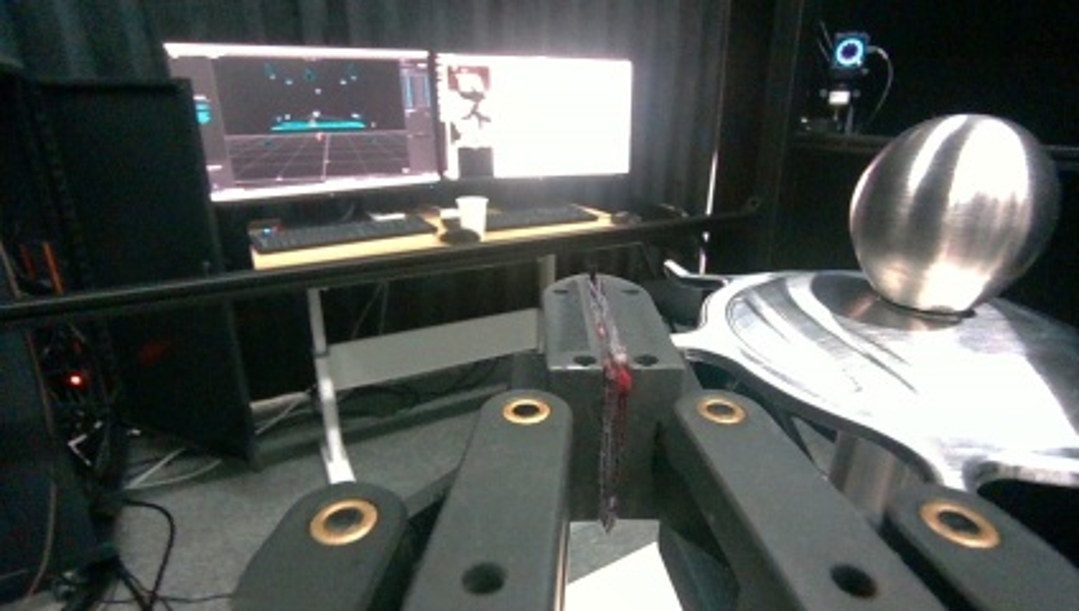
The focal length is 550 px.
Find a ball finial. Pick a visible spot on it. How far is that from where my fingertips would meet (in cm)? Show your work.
Where the fingertips would meet: pixel (590, 337), depth ≈ 11.2 cm
Ball finial: pixel (955, 210), depth ≈ 9.7 cm
Forward = object depth - fingertip depth = 9.7 - 11.2 = -1.5 cm
Right of the fingertips ≈ 6.3 cm
Down from the fingertips ≈ -2.3 cm
Total distance = √(forward² + right² + down²) = √((-1.5)² + 6.3² + (-2.3)²) = 6.9 cm
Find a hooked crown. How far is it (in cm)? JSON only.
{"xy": [889, 370], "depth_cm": 9.3}
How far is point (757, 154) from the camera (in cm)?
148.3
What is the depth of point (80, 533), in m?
1.228
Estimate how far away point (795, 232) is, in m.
1.494
